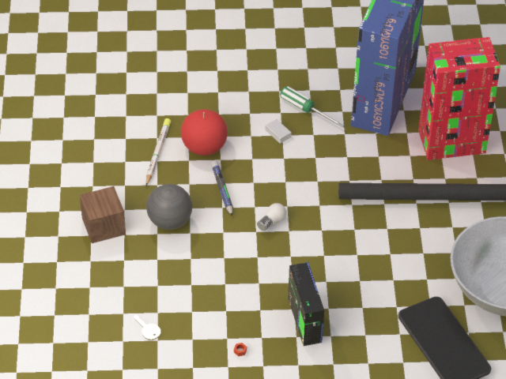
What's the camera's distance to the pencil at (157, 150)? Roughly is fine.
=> 2.6 meters
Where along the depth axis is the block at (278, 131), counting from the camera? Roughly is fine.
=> 2.6 meters
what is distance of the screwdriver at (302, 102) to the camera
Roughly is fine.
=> 2.6 meters
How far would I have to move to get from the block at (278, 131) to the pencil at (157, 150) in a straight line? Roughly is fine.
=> 0.2 meters
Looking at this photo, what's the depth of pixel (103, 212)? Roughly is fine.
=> 2.4 meters
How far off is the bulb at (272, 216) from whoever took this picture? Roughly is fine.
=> 2.5 meters
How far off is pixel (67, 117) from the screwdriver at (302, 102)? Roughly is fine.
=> 0.4 meters
